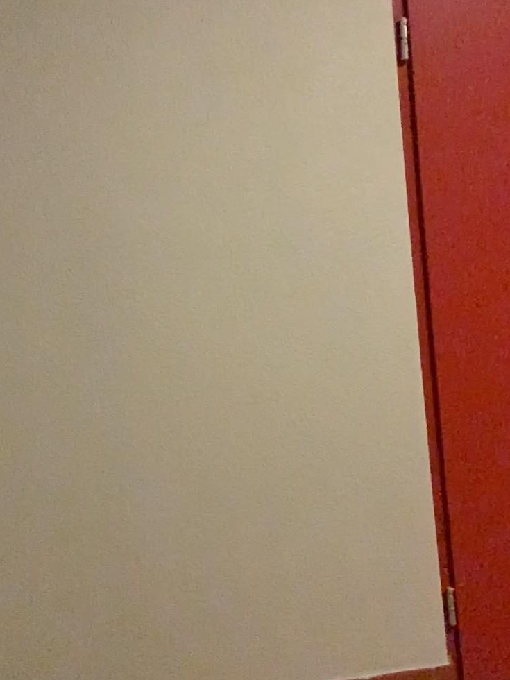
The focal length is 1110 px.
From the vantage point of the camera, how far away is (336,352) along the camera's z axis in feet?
10.3

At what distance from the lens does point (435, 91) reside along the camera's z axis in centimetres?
313

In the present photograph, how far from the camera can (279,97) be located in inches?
120

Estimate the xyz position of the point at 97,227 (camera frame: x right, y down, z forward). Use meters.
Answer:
(-0.43, -0.31, 3.03)

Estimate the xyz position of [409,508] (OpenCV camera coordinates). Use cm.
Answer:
(45, 49, 321)

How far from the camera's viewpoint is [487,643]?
3313 millimetres

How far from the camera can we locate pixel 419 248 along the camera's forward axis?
3.17m

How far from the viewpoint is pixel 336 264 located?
3111mm

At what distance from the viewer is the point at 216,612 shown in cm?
318

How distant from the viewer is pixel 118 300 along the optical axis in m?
3.06

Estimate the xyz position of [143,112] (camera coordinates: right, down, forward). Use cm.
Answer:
(-30, -62, 302)

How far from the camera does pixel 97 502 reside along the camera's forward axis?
3110 millimetres
